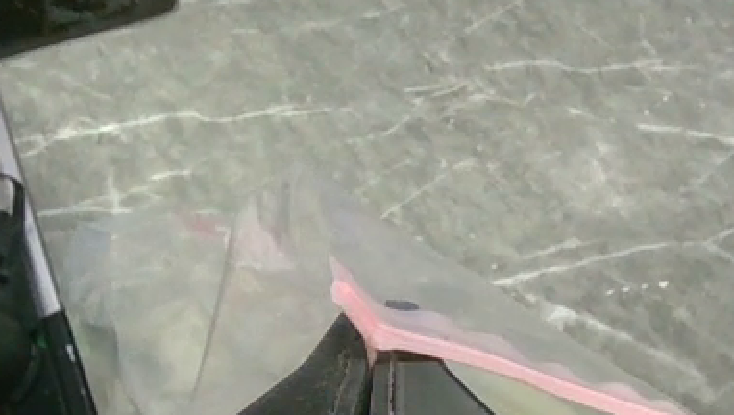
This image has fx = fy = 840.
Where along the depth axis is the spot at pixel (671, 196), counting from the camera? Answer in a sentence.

The spot at pixel (671, 196) sits 479 mm from the camera.

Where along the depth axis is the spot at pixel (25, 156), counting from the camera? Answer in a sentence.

The spot at pixel (25, 156) sits 575 mm from the camera.

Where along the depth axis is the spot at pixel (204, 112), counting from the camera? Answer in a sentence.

The spot at pixel (204, 112) sits 563 mm from the camera.

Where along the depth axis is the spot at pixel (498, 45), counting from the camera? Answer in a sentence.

The spot at pixel (498, 45) sits 544 mm from the camera.

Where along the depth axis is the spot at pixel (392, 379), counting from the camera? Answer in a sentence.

The spot at pixel (392, 379) sits 101 mm from the camera.

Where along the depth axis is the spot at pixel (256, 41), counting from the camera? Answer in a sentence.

The spot at pixel (256, 41) sits 580 mm from the camera.

